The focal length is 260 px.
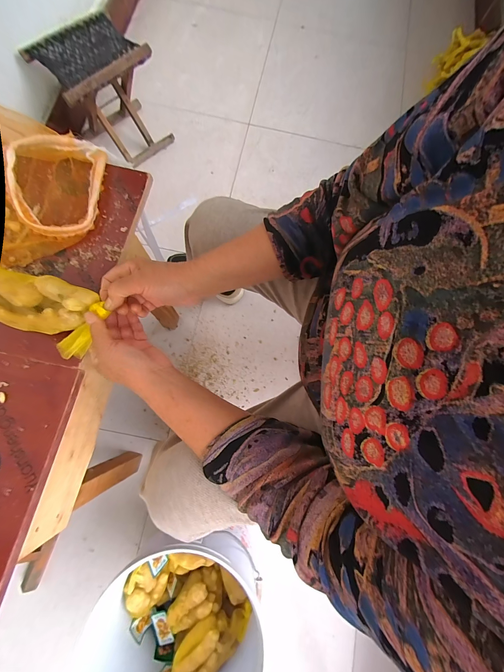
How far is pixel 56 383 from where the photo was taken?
0.338 meters

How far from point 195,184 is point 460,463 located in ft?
3.895

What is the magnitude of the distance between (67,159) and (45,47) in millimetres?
724

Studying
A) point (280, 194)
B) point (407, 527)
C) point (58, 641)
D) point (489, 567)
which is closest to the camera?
point (489, 567)

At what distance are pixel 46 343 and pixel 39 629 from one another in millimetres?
849

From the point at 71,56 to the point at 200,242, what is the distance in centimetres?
86.4

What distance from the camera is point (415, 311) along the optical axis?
17.5 centimetres

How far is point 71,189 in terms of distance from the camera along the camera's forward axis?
406mm

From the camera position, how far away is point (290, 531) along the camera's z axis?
225 mm

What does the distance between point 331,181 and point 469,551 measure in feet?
1.130

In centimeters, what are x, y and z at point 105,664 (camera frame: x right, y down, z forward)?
(-27.2, 61.5, 48.6)

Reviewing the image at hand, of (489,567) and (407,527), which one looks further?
(407,527)

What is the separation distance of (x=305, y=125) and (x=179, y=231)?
2.322ft

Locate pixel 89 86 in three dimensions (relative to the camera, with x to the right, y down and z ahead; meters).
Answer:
(-0.439, -0.677, 0.740)

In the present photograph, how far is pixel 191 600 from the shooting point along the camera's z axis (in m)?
0.522

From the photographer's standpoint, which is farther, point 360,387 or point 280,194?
point 280,194

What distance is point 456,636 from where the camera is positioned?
0.406 ft

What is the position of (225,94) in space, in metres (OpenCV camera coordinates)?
(-0.109, -1.035, 1.152)

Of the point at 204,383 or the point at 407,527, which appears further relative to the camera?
the point at 204,383

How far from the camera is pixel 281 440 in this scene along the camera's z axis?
0.922ft

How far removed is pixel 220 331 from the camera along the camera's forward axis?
2.785ft

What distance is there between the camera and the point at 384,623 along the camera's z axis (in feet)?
0.502

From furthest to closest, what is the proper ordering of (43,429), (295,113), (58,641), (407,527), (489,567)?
(295,113), (58,641), (43,429), (407,527), (489,567)
